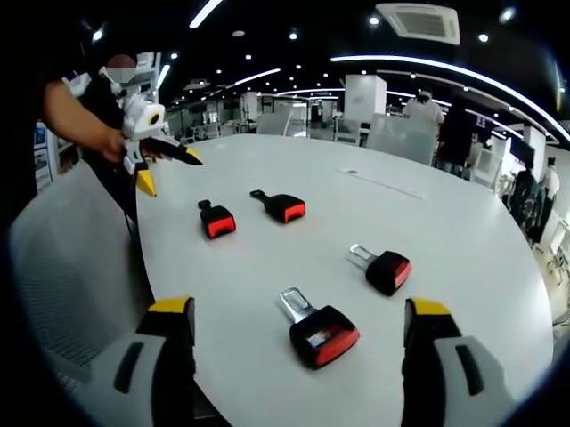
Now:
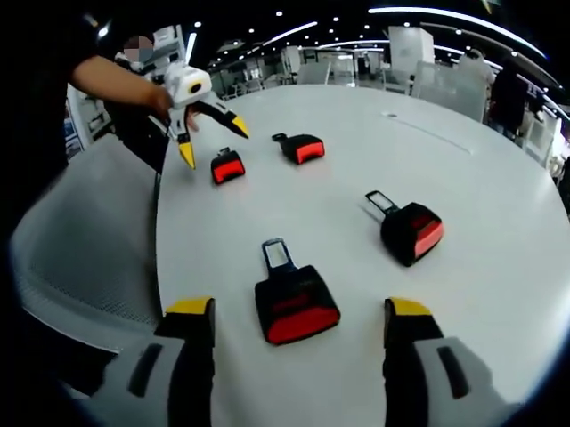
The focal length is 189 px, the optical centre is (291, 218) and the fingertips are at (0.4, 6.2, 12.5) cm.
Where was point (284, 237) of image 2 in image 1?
[297, 286]
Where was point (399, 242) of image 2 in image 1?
[382, 280]
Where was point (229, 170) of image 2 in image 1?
[221, 226]
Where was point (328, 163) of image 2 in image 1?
[308, 221]
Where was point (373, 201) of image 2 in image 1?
[356, 253]
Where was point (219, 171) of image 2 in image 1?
[212, 226]
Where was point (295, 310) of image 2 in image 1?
[327, 338]
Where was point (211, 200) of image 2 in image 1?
[209, 255]
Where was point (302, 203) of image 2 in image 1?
[297, 258]
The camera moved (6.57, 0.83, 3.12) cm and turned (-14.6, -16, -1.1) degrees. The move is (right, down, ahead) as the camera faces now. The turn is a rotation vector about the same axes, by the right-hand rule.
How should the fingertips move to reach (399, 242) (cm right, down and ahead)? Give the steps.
Same point in image 1: (382, 280)
Lens distortion: too large to triangulate
Depth ≈ 13.4 cm
Right of the camera ≈ 8.8 cm
Down from the camera ≈ 2.0 cm
Offset = (right, down, depth) − fingertips = (8.8, 2.0, 13.4) − (0.4, 6.2, 12.5) = (8.4, -4.2, 0.9) cm
Between the fingers? no
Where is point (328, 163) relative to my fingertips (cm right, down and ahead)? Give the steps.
Same point in image 1: (308, 221)
Lens distortion: small
Corrected for the turn = (308, 221) rotated by (14.6, 16, 1.1) degrees = (366, 171)
Shift in x = 366 − 328 = 38 px
Pixels from centre = 366 − 291 = 75 px
Depth = (focal length × move right − pixels from centre × move ahead) / shift = (189 × 6.57 − 75 × 3.12) / 38 = (1241.73 − 234) / 38 = 1007.73 / 38 = 26.5 cm
Right of the camera ≈ 5.5 cm
Down from the camera ≈ -8.1 cm
Offset = (right, down, depth) − fingertips = (5.5, -8.1, 26.5) − (0.4, 6.2, 12.5) = (5.1, -14.3, 14.0) cm
Between the fingers? no
